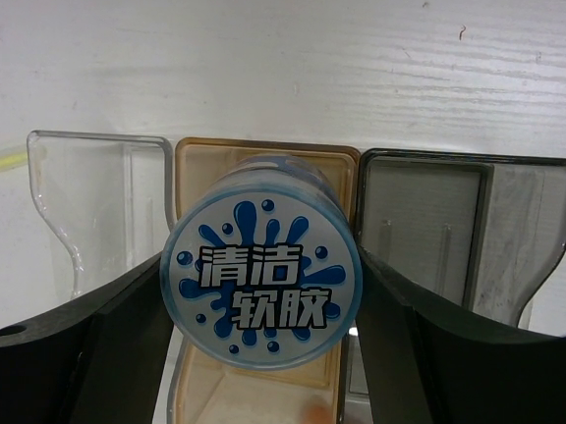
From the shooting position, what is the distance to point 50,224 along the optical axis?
0.264 m

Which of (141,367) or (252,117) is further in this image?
(252,117)

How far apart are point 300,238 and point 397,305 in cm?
3.5

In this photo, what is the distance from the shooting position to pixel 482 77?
7.75 inches

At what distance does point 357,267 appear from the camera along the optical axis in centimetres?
11.6

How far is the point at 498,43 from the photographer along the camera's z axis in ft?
0.633

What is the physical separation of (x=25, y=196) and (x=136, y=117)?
0.340ft

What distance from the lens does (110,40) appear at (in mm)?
232

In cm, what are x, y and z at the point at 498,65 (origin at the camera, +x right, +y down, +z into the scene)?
(10.9, -7.4, 19.5)

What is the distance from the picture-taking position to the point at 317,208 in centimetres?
11.1

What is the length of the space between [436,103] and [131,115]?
17.9cm

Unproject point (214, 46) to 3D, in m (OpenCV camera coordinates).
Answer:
(-0.039, -0.095, 0.220)

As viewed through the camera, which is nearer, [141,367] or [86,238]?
[141,367]

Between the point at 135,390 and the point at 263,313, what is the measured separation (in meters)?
0.041

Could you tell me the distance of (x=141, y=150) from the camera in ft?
0.791

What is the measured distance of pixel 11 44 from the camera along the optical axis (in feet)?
0.805

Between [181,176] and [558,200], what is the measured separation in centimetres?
18.9

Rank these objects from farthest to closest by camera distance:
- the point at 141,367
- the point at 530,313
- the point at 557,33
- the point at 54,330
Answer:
the point at 530,313 → the point at 557,33 → the point at 141,367 → the point at 54,330

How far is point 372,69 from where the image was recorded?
0.677 ft

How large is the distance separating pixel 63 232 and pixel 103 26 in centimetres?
13.7

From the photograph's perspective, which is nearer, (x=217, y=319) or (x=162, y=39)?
(x=217, y=319)

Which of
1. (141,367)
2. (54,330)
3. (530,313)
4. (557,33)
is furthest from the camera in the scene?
(530,313)

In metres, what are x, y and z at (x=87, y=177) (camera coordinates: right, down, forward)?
(-0.128, -0.023, 0.252)
